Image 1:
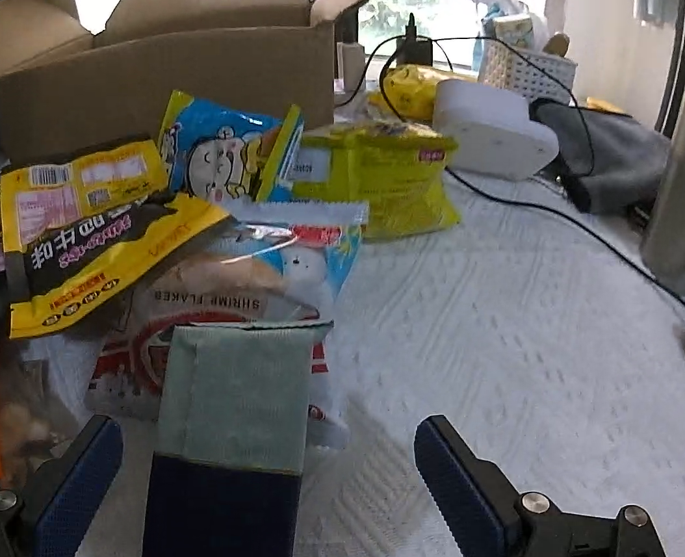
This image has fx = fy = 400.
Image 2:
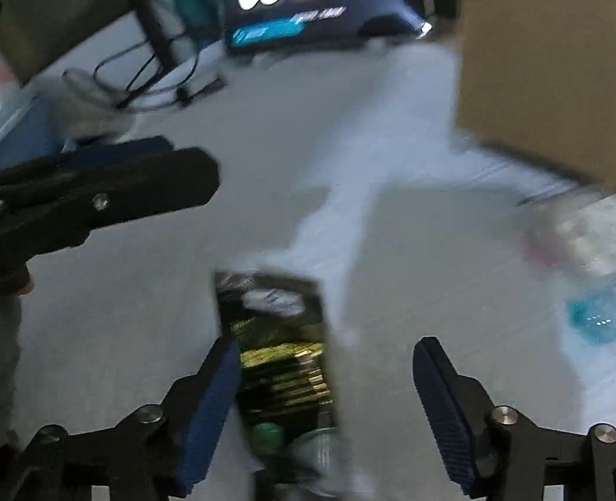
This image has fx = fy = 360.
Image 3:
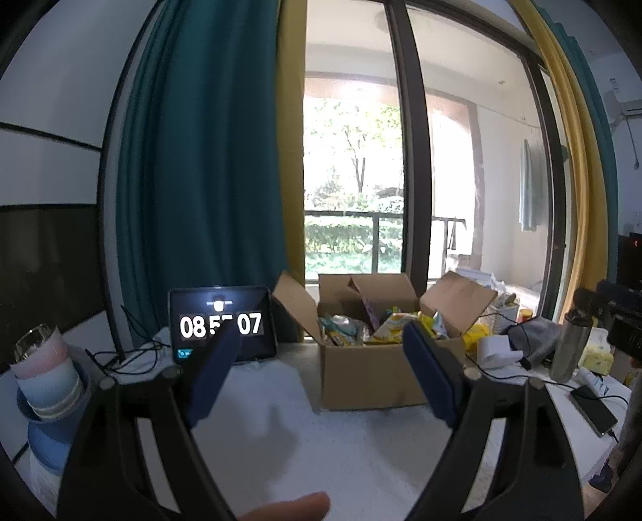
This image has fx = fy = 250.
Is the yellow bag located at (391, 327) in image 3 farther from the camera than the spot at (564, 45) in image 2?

yes

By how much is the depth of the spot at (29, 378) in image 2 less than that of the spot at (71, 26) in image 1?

13.4 centimetres

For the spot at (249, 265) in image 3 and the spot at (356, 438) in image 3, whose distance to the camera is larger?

the spot at (249, 265) in image 3

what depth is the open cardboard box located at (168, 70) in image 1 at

22.6 centimetres

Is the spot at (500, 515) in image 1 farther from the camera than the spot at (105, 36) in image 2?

no

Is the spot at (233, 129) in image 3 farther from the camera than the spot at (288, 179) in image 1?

yes

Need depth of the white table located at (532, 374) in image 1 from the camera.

19.1 centimetres

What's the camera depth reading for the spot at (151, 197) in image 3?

49.1 centimetres

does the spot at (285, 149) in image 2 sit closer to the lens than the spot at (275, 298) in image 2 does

no

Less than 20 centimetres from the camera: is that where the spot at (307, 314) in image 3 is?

no

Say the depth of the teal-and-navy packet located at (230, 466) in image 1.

10.9 centimetres

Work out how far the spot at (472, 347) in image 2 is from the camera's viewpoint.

13.8 centimetres

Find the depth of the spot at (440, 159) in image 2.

21.3 centimetres

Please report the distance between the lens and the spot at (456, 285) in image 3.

52.3 centimetres

